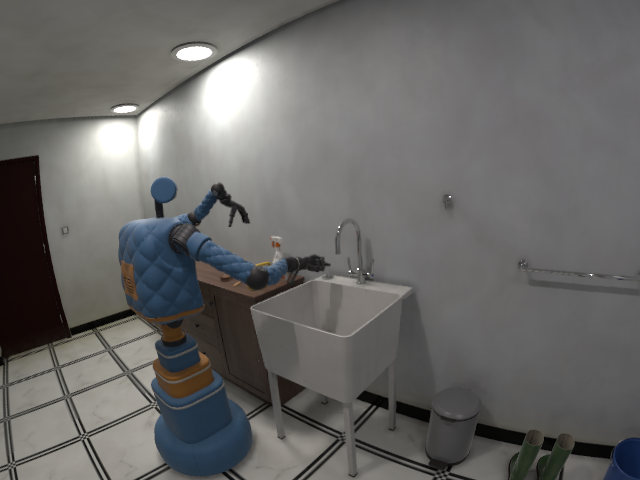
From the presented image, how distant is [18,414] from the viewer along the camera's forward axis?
1.472 metres

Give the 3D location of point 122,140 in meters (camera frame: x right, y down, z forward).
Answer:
(-2.357, -1.187, 3.279)

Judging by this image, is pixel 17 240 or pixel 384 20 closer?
pixel 384 20

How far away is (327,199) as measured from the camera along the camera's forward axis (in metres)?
1.826

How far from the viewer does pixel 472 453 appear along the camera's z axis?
1.345 m

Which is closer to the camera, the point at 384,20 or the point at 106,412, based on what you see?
the point at 384,20

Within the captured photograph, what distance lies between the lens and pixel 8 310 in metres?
2.262

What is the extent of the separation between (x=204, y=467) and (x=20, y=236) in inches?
118.21

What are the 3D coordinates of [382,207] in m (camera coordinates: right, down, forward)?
(0.315, -0.164, 1.619)

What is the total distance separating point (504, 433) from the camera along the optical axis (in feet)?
4.446

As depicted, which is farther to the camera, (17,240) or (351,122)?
(17,240)

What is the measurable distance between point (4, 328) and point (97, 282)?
1.295 metres

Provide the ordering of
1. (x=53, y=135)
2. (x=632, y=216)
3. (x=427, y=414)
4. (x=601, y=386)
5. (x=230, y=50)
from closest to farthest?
(x=632, y=216), (x=601, y=386), (x=427, y=414), (x=230, y=50), (x=53, y=135)

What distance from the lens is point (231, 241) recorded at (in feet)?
8.157

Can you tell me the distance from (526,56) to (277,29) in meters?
1.501

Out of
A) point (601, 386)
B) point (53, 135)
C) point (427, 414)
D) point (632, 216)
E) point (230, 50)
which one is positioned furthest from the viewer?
point (53, 135)

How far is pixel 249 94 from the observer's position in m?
2.061

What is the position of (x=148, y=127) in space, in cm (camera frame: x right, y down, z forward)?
(-192.9, -126.6, 317.5)

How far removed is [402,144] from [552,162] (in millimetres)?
703

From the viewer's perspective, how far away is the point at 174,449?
1.305 meters

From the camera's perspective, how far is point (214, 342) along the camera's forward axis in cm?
217.1

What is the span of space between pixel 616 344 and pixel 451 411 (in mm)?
834

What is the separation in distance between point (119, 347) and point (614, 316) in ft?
12.405
